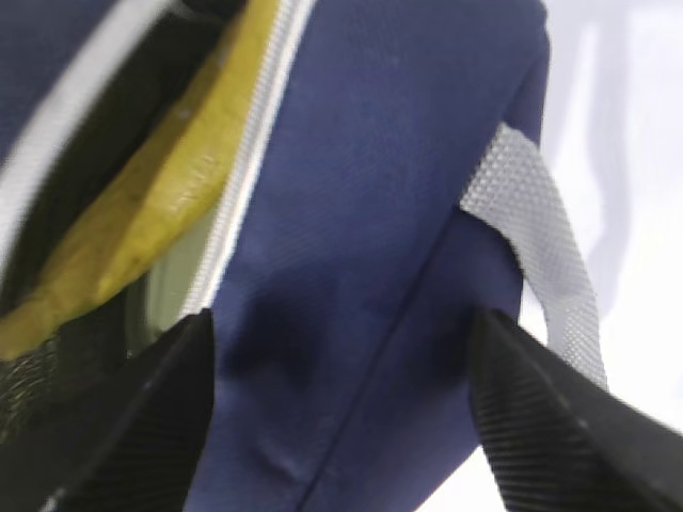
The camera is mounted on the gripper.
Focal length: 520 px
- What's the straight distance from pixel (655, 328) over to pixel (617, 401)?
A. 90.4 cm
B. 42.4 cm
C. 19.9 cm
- C
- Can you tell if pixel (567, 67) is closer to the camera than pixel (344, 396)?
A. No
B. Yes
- A
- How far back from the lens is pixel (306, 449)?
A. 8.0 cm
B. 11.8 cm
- B
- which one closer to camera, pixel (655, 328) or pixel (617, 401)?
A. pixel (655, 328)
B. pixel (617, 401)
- B
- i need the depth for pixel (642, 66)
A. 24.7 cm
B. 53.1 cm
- A
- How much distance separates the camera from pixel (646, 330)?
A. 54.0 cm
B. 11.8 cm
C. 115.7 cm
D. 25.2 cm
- D
